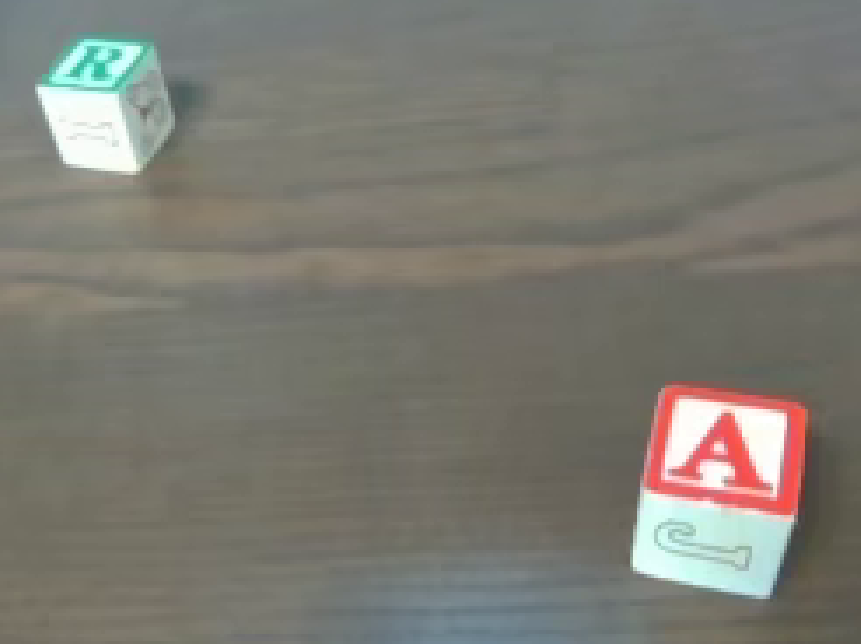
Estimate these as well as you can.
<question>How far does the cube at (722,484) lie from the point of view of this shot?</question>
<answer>Around 8.8 inches</answer>
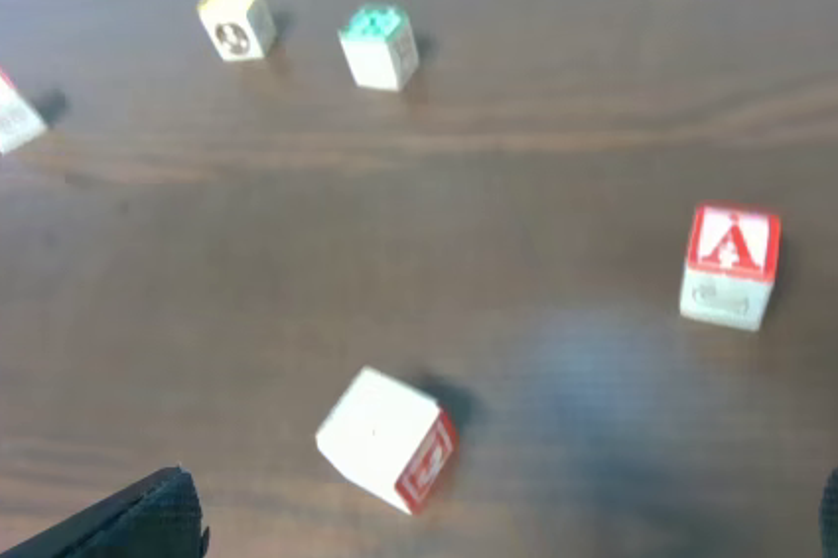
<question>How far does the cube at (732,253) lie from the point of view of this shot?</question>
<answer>Around 8.8 inches</answer>
